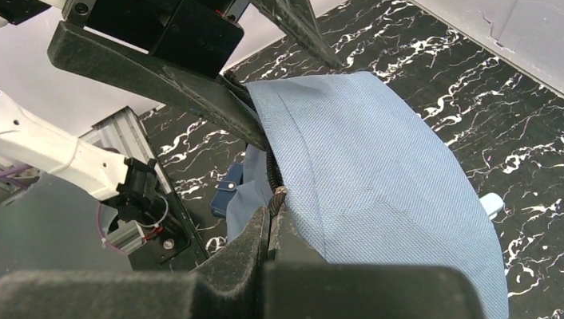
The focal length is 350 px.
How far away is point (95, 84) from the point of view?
2.491 ft

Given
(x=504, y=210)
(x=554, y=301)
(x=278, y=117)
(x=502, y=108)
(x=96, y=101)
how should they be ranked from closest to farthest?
(x=278, y=117)
(x=554, y=301)
(x=504, y=210)
(x=502, y=108)
(x=96, y=101)

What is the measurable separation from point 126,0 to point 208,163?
21.31 inches

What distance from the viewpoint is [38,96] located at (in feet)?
2.33

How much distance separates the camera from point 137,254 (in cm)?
63.4

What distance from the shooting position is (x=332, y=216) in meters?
0.15

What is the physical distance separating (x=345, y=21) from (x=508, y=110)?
42.3cm

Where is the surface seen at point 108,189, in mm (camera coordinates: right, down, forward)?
(-259, 45, 520)

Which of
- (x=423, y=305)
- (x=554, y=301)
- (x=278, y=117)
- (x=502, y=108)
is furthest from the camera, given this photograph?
(x=502, y=108)

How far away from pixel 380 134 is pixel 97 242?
65.9 centimetres

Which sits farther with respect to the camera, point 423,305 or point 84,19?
point 84,19

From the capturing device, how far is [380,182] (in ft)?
0.53

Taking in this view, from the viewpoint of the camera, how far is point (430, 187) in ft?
0.56

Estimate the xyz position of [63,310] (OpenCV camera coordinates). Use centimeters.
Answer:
(-2.0, 1.4, 3.1)

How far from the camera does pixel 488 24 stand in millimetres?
726

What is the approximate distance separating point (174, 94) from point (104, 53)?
0.04 metres

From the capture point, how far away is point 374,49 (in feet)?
2.59

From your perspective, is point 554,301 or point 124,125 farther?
point 124,125

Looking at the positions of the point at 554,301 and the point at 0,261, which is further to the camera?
the point at 0,261

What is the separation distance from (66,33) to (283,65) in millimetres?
679

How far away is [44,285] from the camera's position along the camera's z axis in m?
0.03

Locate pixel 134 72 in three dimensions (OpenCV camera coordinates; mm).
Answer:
(-77, -45, 183)

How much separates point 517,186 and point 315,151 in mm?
555
